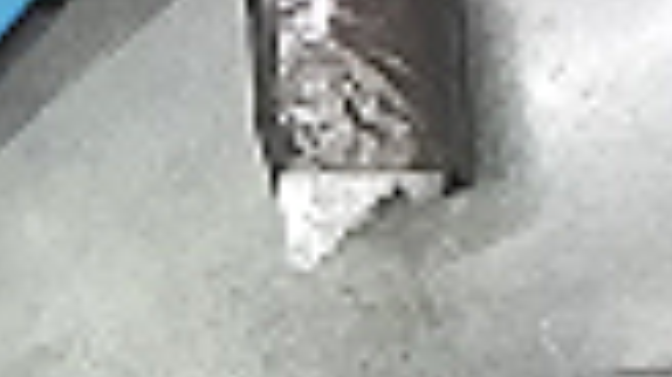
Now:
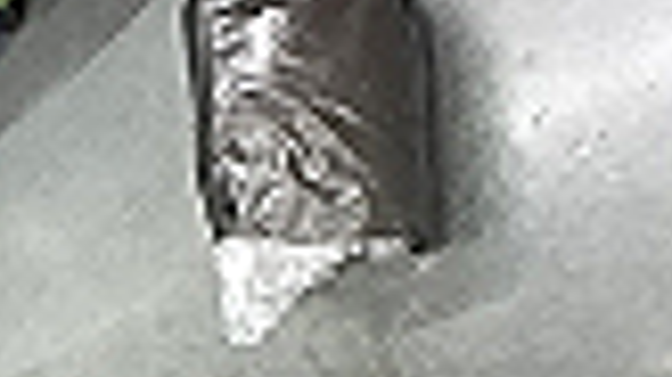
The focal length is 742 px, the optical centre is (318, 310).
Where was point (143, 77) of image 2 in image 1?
[186, 49]
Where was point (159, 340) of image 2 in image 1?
[202, 289]
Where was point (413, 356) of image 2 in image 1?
[445, 287]
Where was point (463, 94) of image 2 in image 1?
[488, 53]
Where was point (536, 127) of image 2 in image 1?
[554, 79]
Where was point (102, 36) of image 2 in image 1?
[145, 13]
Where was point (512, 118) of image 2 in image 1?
[533, 73]
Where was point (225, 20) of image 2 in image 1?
out of view
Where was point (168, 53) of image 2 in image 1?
[212, 25]
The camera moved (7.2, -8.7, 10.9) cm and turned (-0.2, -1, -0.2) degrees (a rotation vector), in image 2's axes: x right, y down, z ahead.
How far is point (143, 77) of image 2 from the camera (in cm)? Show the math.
Match in image 1: (186, 49)
Lens distortion: small
With the camera's turn undone = (186, 49) rotated by (0.2, 1, 0.2) degrees = (200, 46)
Parallax in x = 200 − 143 = 57 px
Pixels from centre = 200 − 318 = -118 px
Depth = (focal length × move right − pixels from centre × move ahead) / parallax = (742 × 7.2 − (-118) × 10.9) / 57 = (5342.4 − (-1286.2)) / 57 = 6628.6 / 57 = 116.3 cm
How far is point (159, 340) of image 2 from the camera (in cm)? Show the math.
Match in image 1: (202, 289)
Lens distortion: small
With the camera's turn undone = (202, 289) rotated by (0.2, 1, 0.2) degrees = (215, 286)
Parallax in x = 215 − 159 = 56 px
Pixels from centre = 215 − 318 = -103 px
Depth = (focal length × move right − pixels from centre × move ahead) / parallax = (742 × 7.2 − (-103) × 10.9) / 56 = (5342.4 − (-1122.7)) / 56 = 6465.1 / 56 = 115.4 cm
